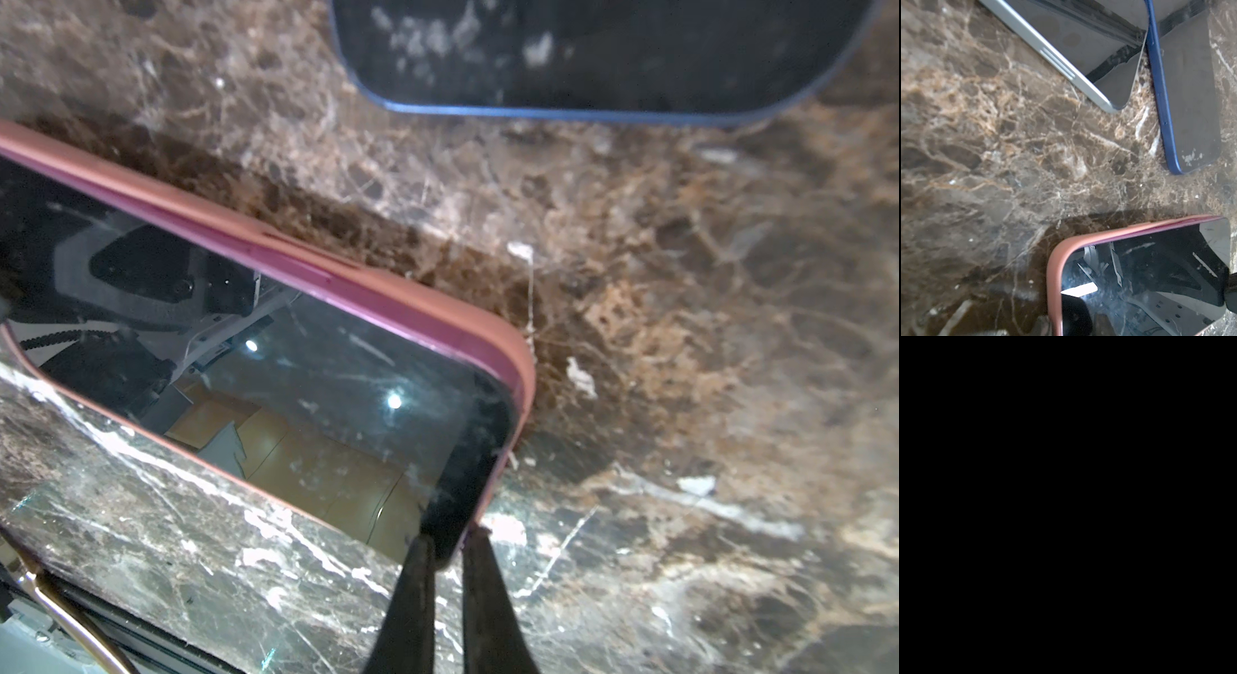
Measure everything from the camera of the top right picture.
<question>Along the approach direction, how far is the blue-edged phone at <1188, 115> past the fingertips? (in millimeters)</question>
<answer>103 millimeters</answer>
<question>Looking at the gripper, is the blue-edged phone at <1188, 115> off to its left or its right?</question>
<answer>Right</answer>
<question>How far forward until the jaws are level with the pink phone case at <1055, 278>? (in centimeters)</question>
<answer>0.6 centimeters</answer>
